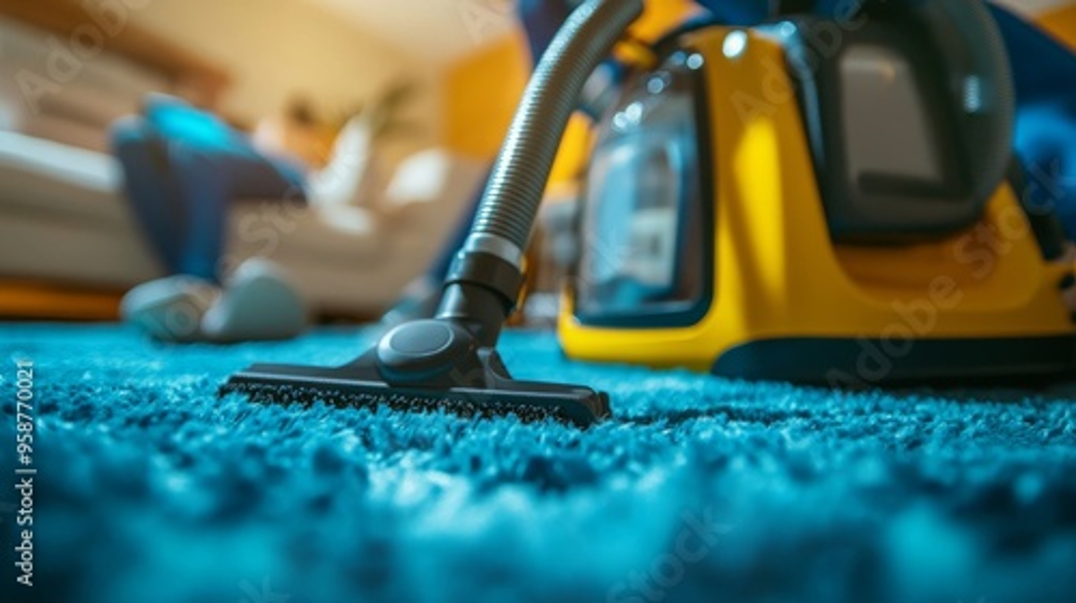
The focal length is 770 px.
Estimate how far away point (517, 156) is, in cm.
66.0
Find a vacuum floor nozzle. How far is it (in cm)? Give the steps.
Location: (418, 397)
Edges: (229, 380), (607, 401)
Size in the image = sqrt((607 - 229)^2 + (401 - 380)^2) = 379 px
Physical size ≈ 26.5 cm
Distance from the camera = focal length * physical size / size in the image = 770 * 26.5 / 379 = 53.8 cm
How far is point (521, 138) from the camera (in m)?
0.668
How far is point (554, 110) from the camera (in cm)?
68.3
